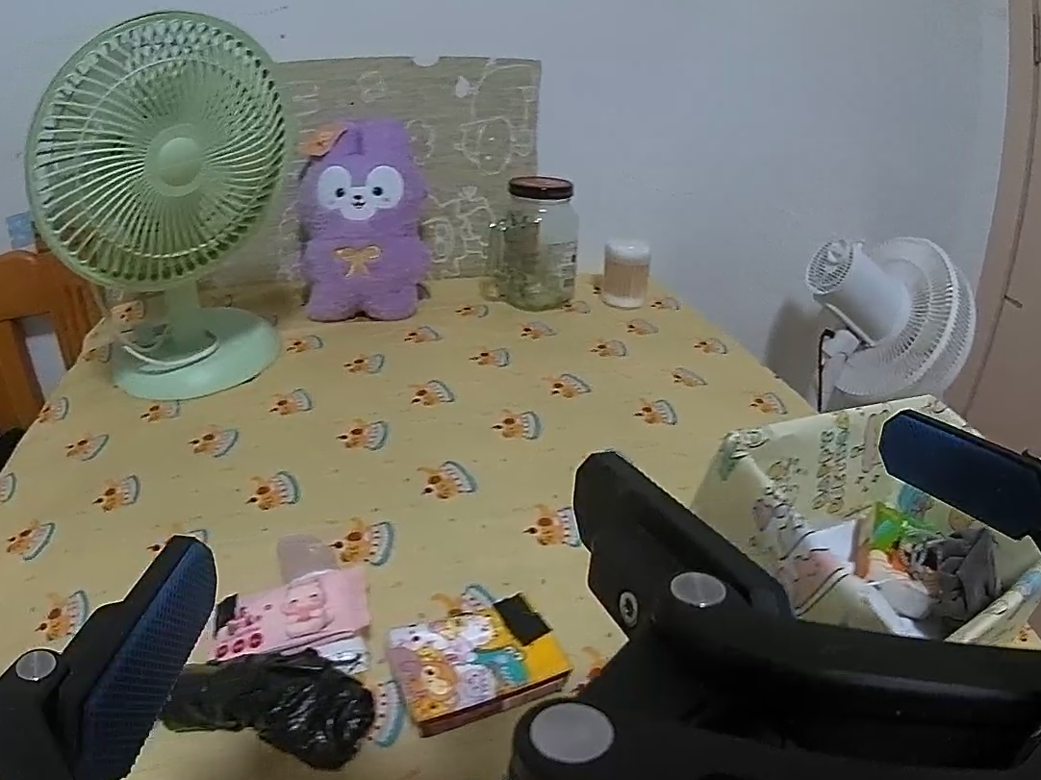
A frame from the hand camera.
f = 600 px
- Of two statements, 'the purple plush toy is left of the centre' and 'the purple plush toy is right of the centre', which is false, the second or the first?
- the second
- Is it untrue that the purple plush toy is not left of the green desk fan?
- no
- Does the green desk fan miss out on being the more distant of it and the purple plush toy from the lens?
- yes
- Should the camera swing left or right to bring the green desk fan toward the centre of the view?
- left
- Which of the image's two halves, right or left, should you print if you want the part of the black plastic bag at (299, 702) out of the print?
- right
